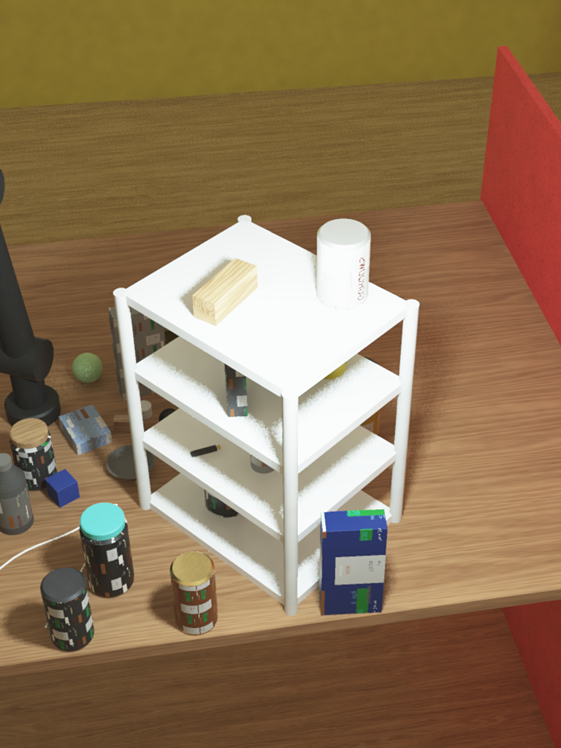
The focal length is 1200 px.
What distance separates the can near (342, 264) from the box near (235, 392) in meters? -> around 0.24 m
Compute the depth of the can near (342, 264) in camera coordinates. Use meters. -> around 1.64 m
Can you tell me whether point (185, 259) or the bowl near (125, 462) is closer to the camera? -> point (185, 259)
